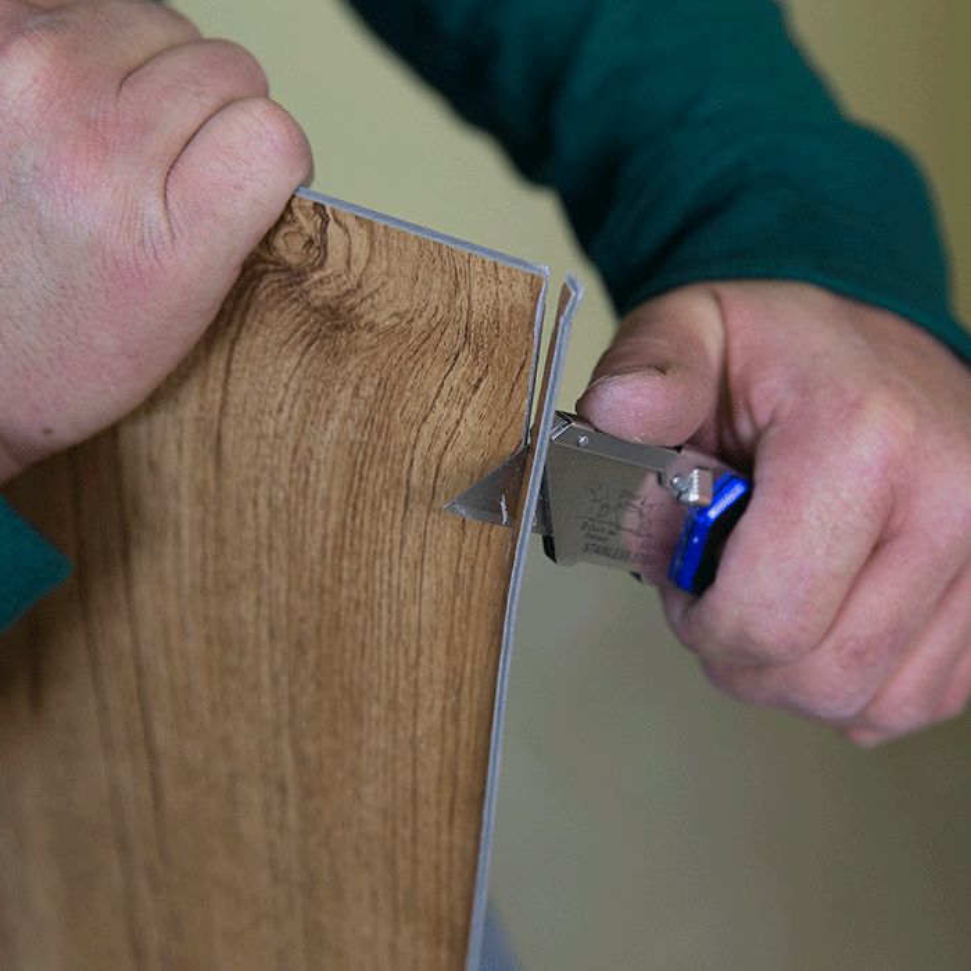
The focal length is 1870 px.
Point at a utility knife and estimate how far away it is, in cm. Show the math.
Location: (620, 504)
Opposite edges: (473, 484), (734, 523)
Span in the image = sqrt((734 - 473)^2 + (523 - 484)^2) = 264 px
Real span ≈ 6.2 cm
Distance = focal length * real span / span in the image = 1870 * 6.2 / 264 = 43.9 cm
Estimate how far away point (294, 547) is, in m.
0.415
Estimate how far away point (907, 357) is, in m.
0.518
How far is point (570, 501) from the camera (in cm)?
42.3
